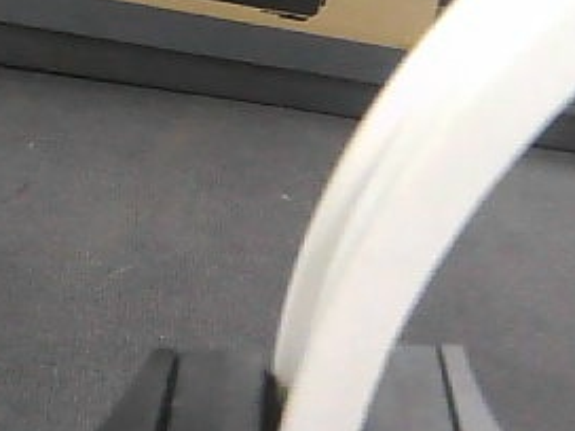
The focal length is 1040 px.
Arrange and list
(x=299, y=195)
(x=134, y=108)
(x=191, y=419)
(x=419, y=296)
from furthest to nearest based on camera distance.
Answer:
1. (x=134, y=108)
2. (x=299, y=195)
3. (x=419, y=296)
4. (x=191, y=419)

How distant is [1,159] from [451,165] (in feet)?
2.361

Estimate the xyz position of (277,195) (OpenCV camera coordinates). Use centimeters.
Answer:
(-0.7, -1.6, 80.9)

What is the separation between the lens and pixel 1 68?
0.900 m

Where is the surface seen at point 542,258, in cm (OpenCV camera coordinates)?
(19.7, 3.3, 81.6)

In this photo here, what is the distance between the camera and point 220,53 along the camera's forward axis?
0.910 meters

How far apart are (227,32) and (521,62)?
83.6cm

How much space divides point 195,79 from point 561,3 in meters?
0.861

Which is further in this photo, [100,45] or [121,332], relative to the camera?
[100,45]

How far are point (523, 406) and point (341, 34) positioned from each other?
415 millimetres

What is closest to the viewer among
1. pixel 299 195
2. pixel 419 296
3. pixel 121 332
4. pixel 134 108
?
pixel 121 332

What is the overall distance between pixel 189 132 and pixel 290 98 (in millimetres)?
122

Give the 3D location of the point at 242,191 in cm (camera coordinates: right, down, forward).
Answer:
(-3.5, -1.9, 80.3)

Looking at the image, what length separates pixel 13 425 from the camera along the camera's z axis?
0.542 metres

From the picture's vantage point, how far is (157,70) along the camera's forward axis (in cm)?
92.0

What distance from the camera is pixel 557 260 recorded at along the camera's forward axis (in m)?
0.818

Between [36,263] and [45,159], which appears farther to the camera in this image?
[45,159]

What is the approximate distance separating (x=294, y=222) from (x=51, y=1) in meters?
0.290

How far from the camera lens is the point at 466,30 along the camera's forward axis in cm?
8.7

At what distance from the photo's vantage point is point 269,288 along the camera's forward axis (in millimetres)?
697

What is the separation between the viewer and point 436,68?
0.286ft

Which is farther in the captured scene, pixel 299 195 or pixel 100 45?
pixel 100 45

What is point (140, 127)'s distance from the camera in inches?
33.81
